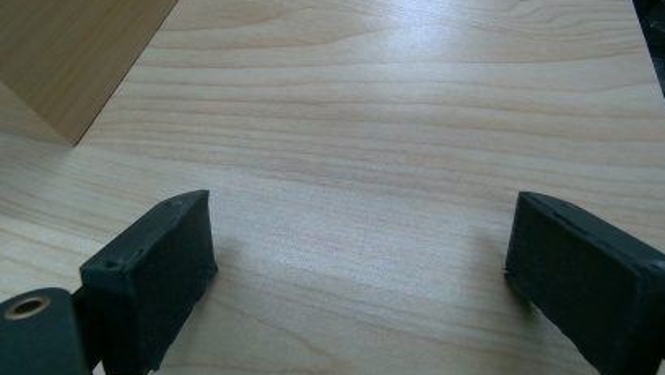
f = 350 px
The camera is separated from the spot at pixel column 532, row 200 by 82 millimeters.
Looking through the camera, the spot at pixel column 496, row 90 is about 137 millimeters away.
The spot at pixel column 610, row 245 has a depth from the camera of 63 millimeters.
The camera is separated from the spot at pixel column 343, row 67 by 141 millimeters.
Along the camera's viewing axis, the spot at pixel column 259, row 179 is 116 millimeters out.
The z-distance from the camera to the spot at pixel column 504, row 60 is 144 millimeters.
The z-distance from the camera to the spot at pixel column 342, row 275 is 102 millimeters.
